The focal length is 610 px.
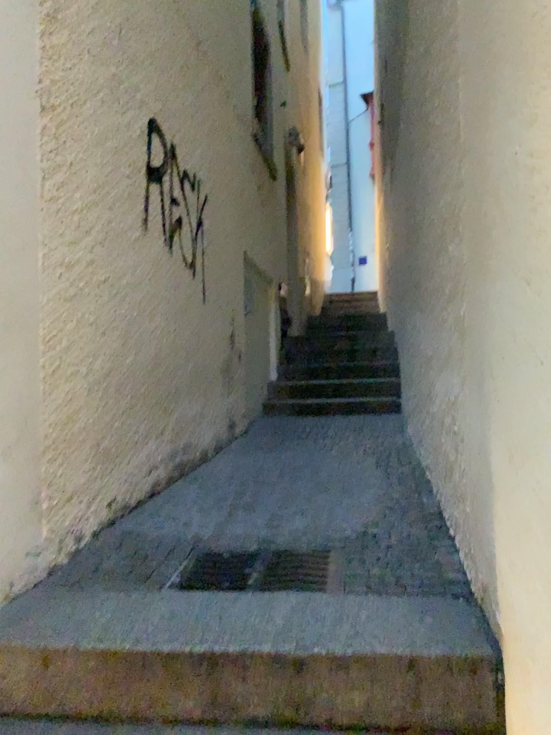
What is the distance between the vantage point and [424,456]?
10.6ft

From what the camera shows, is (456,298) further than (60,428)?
No

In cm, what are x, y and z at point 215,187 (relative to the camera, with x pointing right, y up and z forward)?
(-42, 123, 435)

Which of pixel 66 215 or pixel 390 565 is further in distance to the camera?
pixel 66 215

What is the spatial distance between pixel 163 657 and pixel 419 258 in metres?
2.53

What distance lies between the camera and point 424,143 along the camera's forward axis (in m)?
2.64

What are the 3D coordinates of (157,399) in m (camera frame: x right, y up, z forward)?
(-0.58, -0.20, 3.06)

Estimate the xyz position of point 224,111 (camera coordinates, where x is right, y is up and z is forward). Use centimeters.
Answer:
(-40, 194, 478)

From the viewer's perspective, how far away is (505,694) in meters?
1.16

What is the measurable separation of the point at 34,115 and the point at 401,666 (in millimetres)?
1858

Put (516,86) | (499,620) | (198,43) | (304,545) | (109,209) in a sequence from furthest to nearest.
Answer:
(198,43) > (109,209) > (304,545) > (499,620) > (516,86)

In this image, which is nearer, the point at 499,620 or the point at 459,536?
the point at 499,620

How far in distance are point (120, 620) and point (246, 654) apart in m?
0.38

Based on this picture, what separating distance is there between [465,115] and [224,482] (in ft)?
7.43

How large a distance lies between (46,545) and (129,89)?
195 cm

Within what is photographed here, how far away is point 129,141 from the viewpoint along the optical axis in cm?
270

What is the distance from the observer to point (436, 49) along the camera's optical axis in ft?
7.11

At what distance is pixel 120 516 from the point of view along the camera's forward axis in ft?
8.41

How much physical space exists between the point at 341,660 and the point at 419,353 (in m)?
2.33

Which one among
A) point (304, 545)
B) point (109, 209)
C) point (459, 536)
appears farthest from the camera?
point (109, 209)

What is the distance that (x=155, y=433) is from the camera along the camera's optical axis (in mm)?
3002

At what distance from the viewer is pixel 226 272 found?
4.62 m

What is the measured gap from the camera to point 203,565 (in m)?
2.04
